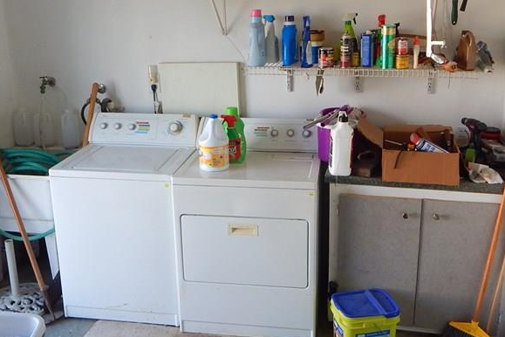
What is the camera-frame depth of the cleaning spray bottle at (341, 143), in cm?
286.3
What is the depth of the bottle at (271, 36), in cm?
318.8
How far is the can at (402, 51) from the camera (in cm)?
302.1
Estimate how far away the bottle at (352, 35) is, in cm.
308.8
